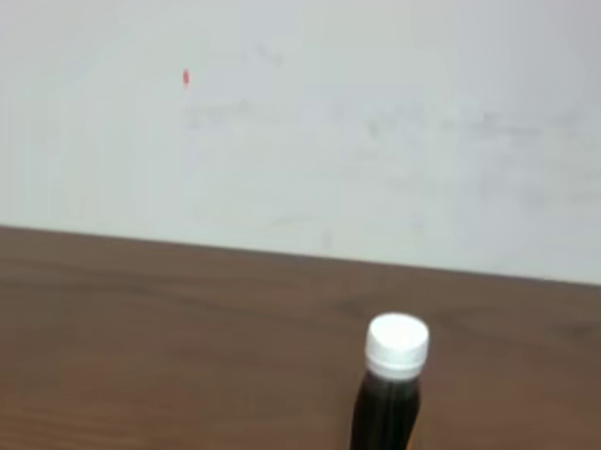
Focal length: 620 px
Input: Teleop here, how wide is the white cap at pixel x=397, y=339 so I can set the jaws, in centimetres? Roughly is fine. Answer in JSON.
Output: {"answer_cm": 3}
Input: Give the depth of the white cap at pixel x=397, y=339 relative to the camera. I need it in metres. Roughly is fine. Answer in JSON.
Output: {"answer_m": 0.29}
